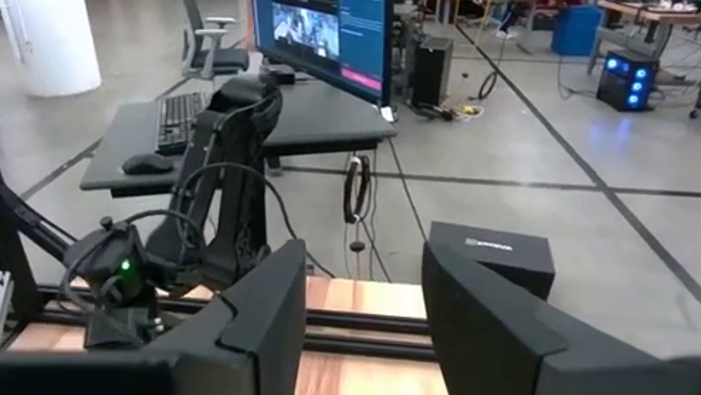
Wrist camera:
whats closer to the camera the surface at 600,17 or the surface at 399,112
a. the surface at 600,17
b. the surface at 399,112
b
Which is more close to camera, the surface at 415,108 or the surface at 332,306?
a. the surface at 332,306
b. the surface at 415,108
a
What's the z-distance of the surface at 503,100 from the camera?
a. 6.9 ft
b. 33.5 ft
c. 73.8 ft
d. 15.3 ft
d
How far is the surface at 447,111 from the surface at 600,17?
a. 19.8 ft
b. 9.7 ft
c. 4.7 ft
b
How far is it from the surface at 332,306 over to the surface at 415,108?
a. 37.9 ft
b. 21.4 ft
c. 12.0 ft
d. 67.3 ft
c
